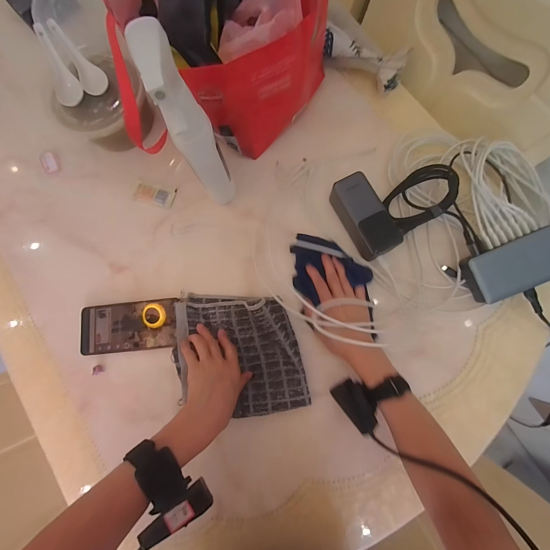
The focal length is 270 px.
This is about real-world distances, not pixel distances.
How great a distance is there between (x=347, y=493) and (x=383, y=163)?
514 millimetres

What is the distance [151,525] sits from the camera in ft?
0.89

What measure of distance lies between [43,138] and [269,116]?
0.46 meters

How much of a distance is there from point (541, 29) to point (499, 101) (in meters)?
0.09

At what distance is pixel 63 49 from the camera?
1.410 feet

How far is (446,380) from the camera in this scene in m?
0.41

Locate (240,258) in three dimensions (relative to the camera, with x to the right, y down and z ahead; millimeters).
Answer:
(-57, -28, 447)

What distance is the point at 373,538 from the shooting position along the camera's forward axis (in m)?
0.37

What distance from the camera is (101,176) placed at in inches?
19.65

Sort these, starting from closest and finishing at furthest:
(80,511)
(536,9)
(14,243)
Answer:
(80,511)
(536,9)
(14,243)

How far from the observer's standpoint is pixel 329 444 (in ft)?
1.35

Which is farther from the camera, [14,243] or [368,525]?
[14,243]

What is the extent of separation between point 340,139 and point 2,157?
0.65 m

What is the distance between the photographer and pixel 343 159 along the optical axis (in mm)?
473

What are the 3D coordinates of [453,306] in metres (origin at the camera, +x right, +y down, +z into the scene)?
(0.277, 0.049, 0.420)

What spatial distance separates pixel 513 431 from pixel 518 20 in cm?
139.6

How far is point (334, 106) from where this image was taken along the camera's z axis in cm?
49.0

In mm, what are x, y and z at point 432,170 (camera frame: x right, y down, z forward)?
(240, -158, 412)

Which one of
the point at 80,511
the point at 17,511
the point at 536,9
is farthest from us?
the point at 17,511

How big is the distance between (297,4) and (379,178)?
0.26 meters

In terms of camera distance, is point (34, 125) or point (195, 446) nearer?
point (195, 446)

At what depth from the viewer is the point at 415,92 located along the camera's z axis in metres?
0.51
